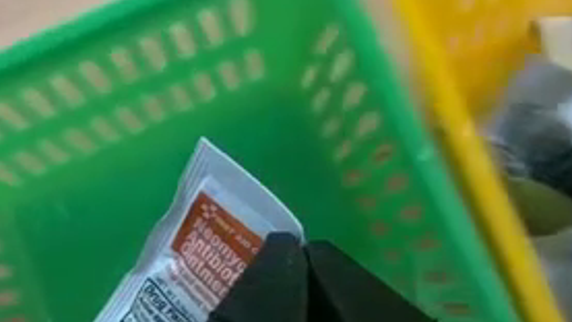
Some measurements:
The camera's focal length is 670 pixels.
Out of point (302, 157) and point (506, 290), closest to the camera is point (506, 290).
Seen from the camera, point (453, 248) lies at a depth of 4.9 inches.
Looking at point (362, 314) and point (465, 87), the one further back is point (465, 87).
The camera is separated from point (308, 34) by 6.1 inches.
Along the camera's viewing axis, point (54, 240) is 7.0 inches out.
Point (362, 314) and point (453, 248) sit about 2.0 inches from each other.
